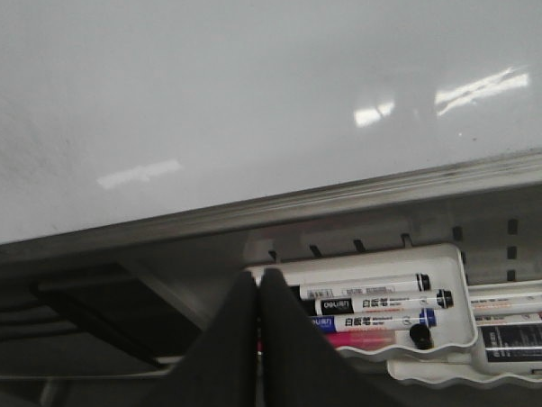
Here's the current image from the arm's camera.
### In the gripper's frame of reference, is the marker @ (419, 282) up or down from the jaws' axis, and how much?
It's 142 mm down.

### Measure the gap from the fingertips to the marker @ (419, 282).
It measures 301 mm.

